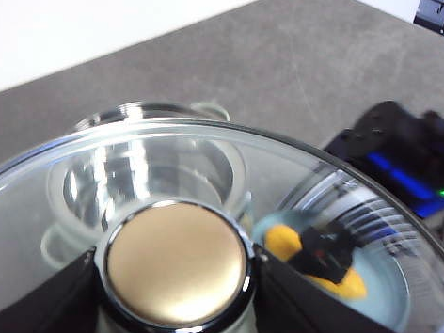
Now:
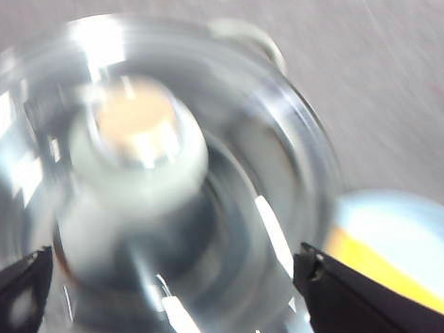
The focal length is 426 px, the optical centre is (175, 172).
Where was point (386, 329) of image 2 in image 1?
on the gripper
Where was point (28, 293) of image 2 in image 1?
on the gripper
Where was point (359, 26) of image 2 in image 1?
[303, 119]
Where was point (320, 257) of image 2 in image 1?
on the gripper
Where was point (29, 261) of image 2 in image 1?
on the gripper
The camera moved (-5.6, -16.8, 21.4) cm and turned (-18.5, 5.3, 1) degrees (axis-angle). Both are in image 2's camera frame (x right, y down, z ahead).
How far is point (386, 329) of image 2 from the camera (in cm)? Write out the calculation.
Match in image 1: it moves with the camera, so can't triangulate
Depth: about 8.8 cm
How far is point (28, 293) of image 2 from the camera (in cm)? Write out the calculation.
Match in image 1: it moves with the camera, so can't triangulate
Depth: about 11.2 cm
